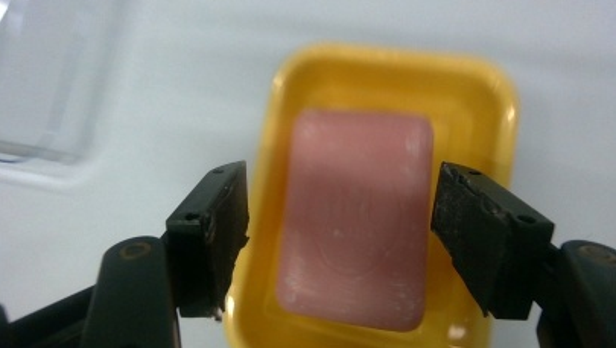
Check whether the distance from the camera to the surface at (563, 94) exceeds 0.1 m. Write 1 for yes and 0 for no. 1
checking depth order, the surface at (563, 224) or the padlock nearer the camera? not in frame
